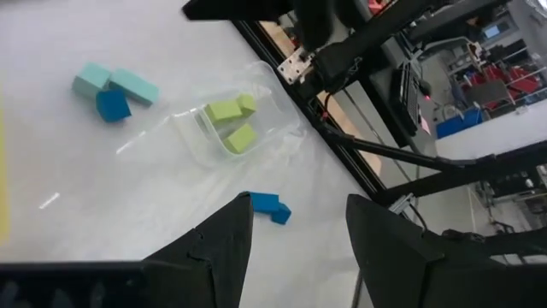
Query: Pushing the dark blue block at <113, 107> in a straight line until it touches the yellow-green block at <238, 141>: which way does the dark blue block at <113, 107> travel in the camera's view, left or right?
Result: right
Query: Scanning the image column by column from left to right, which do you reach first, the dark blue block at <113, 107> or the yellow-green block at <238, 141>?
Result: the dark blue block
